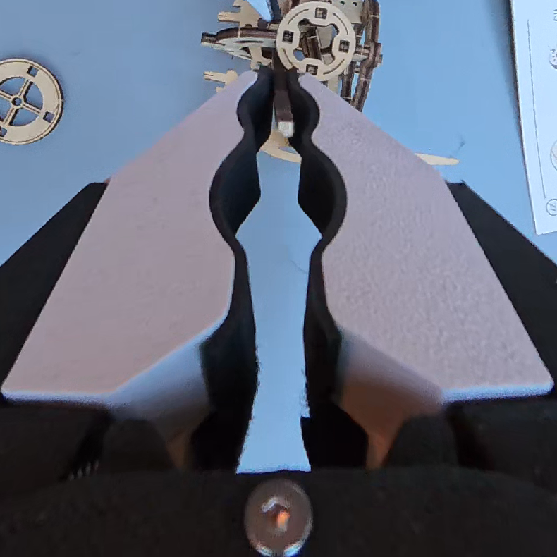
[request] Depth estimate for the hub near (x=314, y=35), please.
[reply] 145 mm
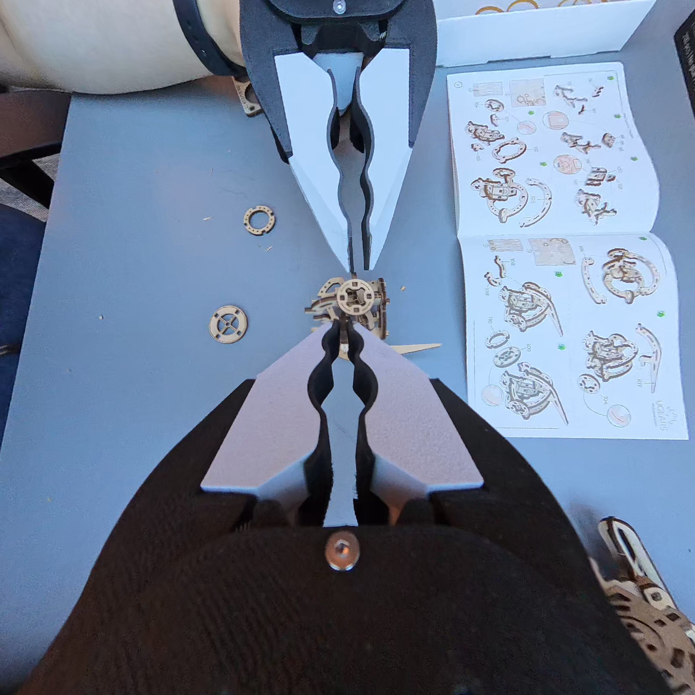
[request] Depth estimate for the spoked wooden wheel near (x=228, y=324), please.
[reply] 226 mm
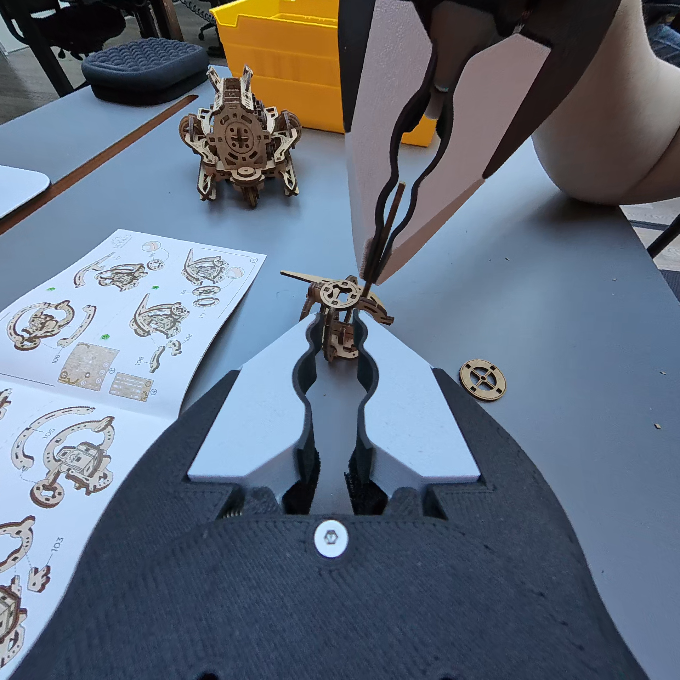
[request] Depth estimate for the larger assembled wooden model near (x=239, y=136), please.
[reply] 248 mm
